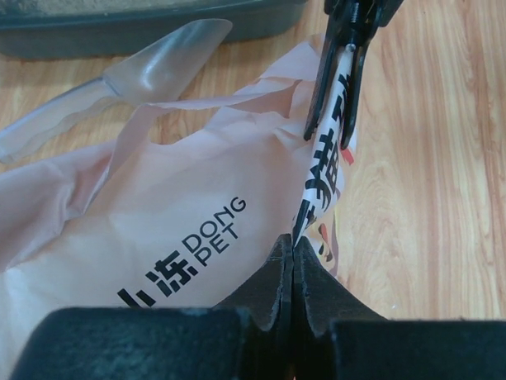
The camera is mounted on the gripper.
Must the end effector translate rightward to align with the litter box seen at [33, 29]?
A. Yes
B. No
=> B
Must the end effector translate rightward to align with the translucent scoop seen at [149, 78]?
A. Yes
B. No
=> B
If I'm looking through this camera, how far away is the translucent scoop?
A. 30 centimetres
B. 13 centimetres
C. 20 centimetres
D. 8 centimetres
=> A
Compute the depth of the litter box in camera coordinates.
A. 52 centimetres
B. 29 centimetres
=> B
